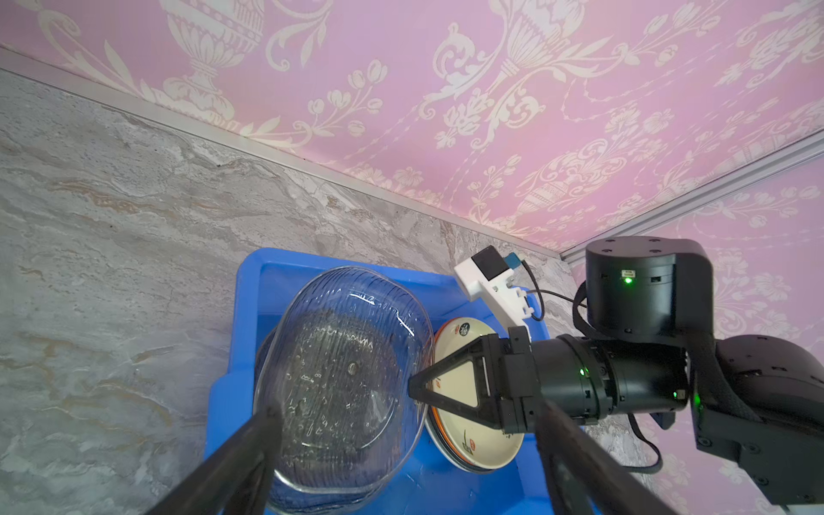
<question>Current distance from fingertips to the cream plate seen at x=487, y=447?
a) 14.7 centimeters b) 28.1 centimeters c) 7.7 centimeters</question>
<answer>b</answer>
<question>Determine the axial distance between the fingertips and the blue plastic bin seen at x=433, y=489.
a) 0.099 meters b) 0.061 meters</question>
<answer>a</answer>
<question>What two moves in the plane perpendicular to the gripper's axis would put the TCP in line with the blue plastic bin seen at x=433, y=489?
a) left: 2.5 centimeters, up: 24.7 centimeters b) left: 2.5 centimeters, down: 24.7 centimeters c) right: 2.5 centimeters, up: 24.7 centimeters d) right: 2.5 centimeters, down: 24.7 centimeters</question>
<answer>d</answer>
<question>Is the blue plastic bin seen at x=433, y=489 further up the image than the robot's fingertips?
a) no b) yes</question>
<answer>a</answer>
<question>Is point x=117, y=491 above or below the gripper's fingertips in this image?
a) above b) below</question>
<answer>b</answer>
